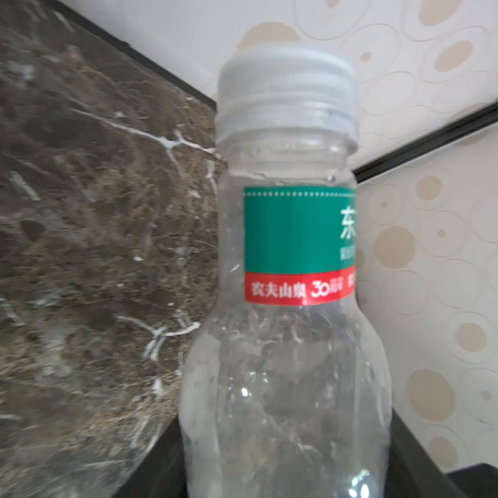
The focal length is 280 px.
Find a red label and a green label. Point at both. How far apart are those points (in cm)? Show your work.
Red label: at (307, 289), depth ≈ 6.5 cm
Green label: at (299, 218), depth ≈ 6.4 cm
Gap in the image plane ≈ 1.5 cm
Depth gap = 6.5 - 6.4 = 0.1 cm
Total distance = √(gap in the image plane² + depth gap²) = √(1.5² + 0.1²) = 1.5 cm
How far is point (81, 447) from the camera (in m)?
0.218
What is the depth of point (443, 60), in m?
0.480
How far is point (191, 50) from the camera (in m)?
0.399
